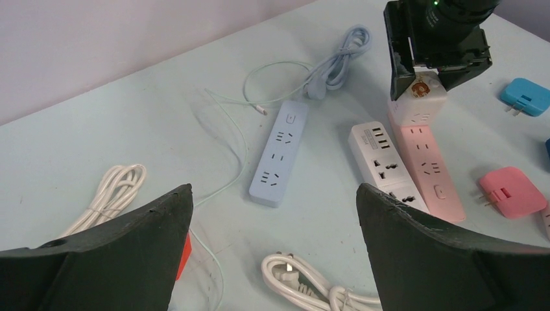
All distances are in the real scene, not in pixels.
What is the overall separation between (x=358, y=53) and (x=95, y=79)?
491 millimetres

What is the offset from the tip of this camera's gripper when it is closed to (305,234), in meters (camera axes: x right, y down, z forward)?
(0.039, 0.084, 0.213)

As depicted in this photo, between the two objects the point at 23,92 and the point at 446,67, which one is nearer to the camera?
the point at 446,67

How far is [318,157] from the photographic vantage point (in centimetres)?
42.4

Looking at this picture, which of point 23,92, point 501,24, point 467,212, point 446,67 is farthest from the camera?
point 501,24

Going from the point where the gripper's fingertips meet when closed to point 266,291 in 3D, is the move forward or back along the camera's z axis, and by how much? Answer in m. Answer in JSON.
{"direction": "forward", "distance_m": 0.179}

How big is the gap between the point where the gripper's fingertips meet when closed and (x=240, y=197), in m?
0.25

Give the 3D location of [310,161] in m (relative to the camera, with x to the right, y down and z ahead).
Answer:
(0.051, 0.008, 0.420)

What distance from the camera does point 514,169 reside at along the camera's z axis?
1.257 feet

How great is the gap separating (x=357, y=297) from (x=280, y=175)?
0.17 metres

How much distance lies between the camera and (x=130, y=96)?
0.50 m

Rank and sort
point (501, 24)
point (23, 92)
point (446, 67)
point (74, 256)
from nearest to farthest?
1. point (74, 256)
2. point (446, 67)
3. point (23, 92)
4. point (501, 24)

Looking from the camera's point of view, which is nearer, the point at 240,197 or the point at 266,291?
the point at 266,291

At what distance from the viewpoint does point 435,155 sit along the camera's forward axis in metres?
0.39

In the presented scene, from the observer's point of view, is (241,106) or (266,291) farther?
(241,106)

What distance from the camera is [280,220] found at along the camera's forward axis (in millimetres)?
373

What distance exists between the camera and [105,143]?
1.470 ft

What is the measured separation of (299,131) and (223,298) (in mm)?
242

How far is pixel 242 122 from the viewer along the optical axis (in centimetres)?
46.3

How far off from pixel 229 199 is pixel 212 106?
180 millimetres

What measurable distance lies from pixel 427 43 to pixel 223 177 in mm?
311

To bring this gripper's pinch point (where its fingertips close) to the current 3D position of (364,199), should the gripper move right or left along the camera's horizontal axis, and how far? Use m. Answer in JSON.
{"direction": "right", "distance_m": 0.044}

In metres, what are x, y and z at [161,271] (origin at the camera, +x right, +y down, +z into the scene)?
(-0.046, 0.046, 0.110)

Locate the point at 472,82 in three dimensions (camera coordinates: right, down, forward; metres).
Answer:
(0.351, -0.132, 0.496)

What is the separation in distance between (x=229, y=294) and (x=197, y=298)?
0.04 m

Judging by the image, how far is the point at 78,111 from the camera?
1.591 feet

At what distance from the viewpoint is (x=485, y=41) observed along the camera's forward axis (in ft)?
1.03
